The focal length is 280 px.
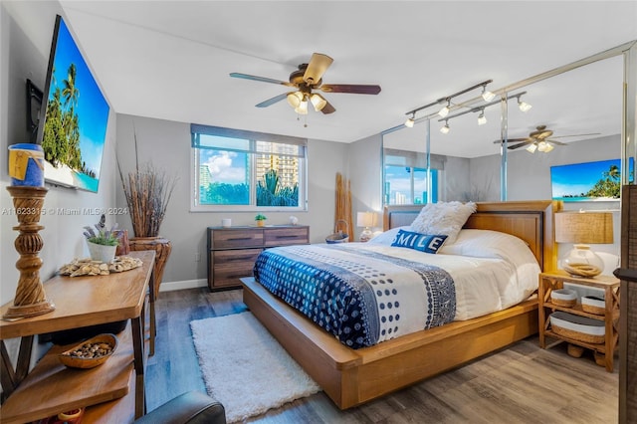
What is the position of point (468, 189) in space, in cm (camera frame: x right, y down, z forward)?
(180, -27, 341)

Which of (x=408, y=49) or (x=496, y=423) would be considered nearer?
(x=496, y=423)

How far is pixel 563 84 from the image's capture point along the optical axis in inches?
103

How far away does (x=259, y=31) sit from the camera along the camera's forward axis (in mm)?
2070

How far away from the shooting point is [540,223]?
8.62ft

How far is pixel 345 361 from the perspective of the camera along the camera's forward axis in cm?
151

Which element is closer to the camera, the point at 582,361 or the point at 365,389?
the point at 365,389

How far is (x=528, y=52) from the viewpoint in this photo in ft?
7.55

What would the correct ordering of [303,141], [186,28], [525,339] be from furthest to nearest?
[303,141], [525,339], [186,28]

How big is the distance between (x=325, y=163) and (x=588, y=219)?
3.87 metres

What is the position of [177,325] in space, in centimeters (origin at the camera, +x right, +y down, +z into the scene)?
(-139, 112, 280)

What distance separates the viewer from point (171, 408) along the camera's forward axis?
655 millimetres

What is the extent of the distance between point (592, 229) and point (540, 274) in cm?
53

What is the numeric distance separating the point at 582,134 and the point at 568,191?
0.51m

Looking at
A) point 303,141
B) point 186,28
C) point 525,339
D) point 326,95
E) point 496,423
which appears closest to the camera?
point 496,423

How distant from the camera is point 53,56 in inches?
51.0

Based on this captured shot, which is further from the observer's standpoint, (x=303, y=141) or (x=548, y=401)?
(x=303, y=141)

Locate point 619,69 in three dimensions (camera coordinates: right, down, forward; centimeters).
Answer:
(244, -116, 230)

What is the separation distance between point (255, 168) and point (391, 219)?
2.38 meters

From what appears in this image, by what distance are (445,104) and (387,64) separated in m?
1.25

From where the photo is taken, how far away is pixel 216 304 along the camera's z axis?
11.3ft

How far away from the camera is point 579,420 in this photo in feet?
5.04

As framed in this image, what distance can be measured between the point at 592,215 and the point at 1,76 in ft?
11.4
